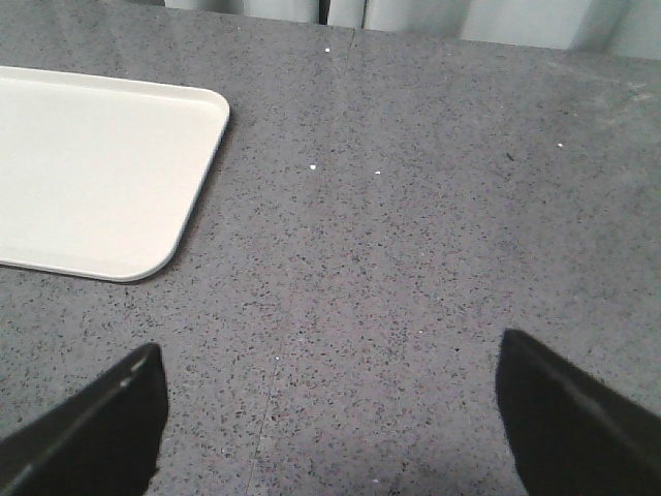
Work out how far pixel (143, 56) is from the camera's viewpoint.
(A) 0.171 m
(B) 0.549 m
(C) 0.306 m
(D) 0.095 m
B
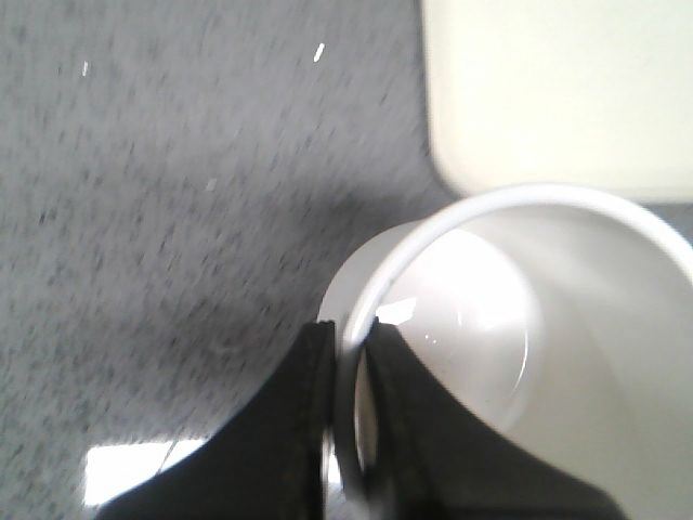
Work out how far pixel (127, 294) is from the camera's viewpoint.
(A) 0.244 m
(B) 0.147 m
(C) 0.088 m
A
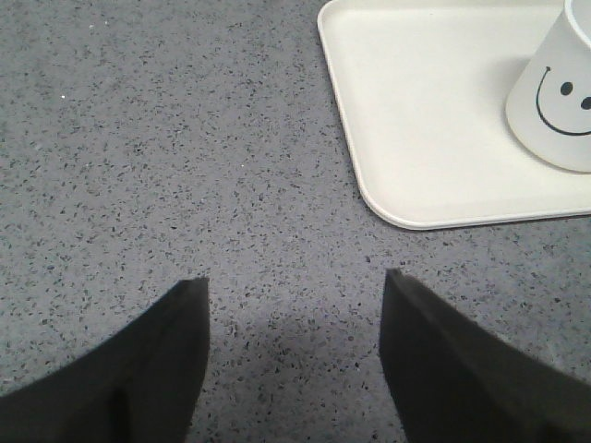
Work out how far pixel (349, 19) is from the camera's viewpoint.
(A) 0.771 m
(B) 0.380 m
B
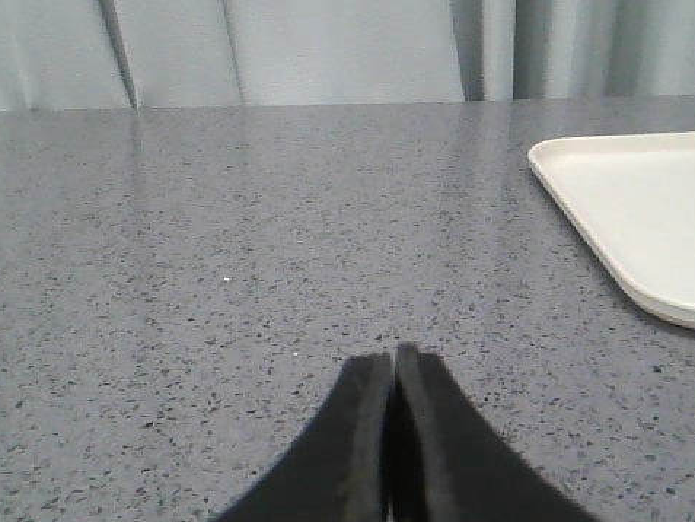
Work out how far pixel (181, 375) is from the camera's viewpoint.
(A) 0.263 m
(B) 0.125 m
A
